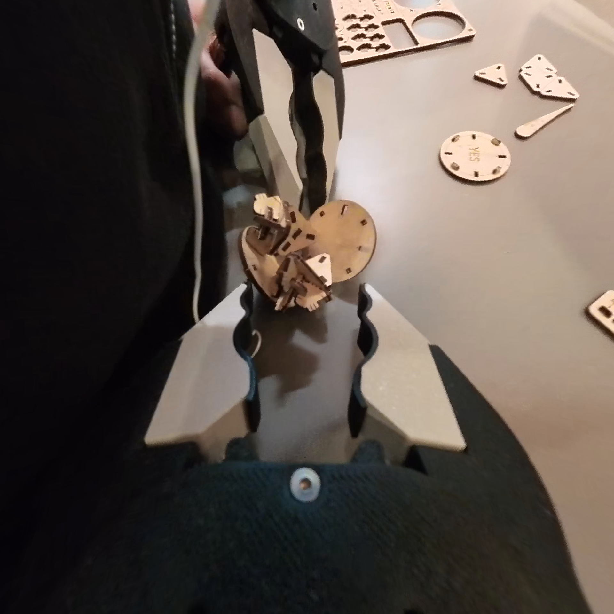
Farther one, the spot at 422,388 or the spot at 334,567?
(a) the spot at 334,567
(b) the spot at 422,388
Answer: b
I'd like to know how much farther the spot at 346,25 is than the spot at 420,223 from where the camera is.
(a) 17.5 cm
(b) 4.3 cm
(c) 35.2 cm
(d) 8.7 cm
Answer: d
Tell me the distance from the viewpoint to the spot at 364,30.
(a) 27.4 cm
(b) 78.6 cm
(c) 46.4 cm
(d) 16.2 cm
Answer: a
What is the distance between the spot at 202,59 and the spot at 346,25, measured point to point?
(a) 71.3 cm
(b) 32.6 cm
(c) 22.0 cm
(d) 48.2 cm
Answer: c
